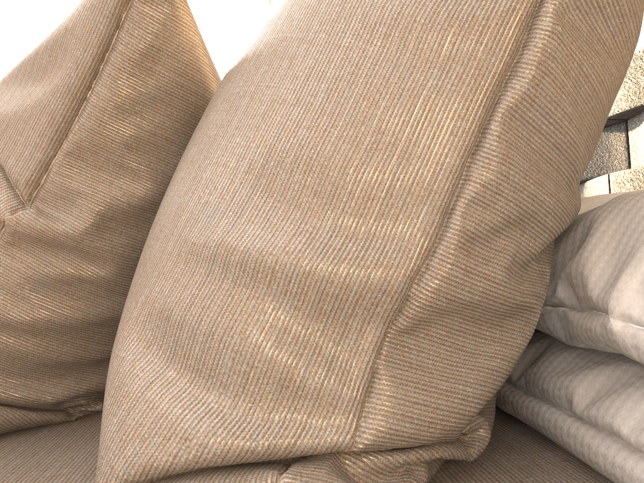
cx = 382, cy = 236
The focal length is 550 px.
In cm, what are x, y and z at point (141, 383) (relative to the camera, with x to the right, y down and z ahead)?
(-13, 8, 30)

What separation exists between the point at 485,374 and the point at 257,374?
133mm

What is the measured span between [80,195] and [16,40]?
3.05m

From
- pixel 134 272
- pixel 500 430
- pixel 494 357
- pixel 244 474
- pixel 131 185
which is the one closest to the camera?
pixel 244 474

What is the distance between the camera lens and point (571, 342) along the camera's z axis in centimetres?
39

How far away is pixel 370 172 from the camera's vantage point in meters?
0.30

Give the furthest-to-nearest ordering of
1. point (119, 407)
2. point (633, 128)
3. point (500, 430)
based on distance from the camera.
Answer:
point (633, 128)
point (500, 430)
point (119, 407)

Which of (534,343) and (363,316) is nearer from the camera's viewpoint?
(363,316)

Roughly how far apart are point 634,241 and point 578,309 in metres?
0.07

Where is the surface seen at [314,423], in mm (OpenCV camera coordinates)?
(-35, 96, 284)

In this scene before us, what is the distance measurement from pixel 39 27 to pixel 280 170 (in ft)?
10.9

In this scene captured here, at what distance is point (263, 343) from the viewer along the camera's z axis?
0.29 m

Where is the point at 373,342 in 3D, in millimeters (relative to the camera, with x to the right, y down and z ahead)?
(-5, 57, 295)

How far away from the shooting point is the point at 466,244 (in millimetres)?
303

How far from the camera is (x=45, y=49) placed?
45cm

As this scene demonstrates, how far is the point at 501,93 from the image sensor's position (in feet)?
1.01

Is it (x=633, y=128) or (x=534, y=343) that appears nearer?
(x=534, y=343)

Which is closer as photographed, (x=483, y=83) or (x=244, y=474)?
(x=244, y=474)

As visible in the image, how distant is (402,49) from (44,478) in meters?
0.38

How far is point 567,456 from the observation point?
38 centimetres

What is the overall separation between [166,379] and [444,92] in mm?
215

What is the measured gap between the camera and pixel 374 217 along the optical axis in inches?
11.8

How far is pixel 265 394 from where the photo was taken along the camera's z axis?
0.29 m
